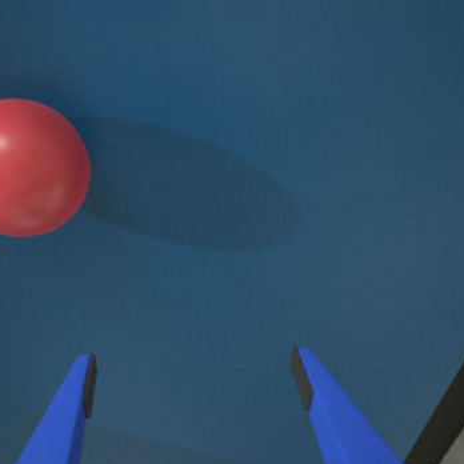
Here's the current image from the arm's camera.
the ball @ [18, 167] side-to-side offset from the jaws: 71 mm to the left
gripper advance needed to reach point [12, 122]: 82 mm
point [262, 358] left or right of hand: right
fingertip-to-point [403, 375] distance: 282 mm
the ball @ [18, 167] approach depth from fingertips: 69 mm
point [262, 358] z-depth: 348 mm
